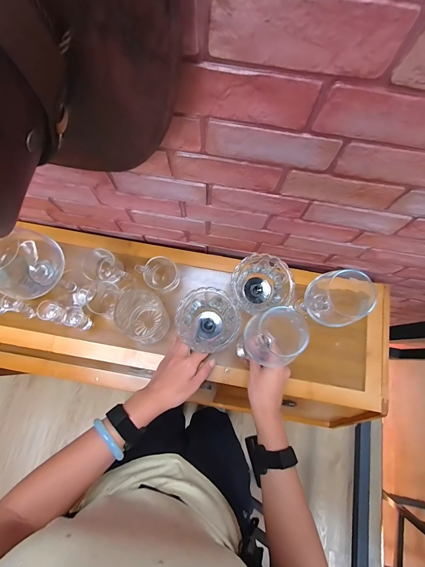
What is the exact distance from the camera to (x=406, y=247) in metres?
0.419

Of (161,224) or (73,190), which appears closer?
(73,190)

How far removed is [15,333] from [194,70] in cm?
49.8

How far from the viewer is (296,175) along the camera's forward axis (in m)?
0.302

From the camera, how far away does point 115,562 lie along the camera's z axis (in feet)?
0.705

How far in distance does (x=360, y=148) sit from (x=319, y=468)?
1.361 metres

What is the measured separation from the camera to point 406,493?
4.413ft

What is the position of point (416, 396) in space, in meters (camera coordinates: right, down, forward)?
(1.022, 0.565, 1.389)

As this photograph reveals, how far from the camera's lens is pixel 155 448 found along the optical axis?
446mm

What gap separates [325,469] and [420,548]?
603 millimetres

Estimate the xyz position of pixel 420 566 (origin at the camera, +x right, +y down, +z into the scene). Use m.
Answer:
(0.915, 1.241, 1.219)

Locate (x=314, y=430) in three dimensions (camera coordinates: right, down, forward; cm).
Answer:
(45.2, 65.1, 122.8)

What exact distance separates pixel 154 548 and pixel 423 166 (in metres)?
0.416

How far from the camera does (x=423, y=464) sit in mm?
1327

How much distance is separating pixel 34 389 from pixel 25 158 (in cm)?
132.0

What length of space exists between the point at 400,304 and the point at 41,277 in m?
0.774

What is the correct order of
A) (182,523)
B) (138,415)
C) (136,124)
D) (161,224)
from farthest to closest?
(161,224) > (138,415) > (182,523) > (136,124)

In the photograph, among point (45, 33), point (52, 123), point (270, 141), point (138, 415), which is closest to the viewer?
point (45, 33)

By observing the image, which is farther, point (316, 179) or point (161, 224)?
point (161, 224)

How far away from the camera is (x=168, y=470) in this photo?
0.399 m

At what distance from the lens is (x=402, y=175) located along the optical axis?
0.276 m

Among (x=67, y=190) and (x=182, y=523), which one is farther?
(x=67, y=190)

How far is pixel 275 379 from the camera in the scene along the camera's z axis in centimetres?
41.3
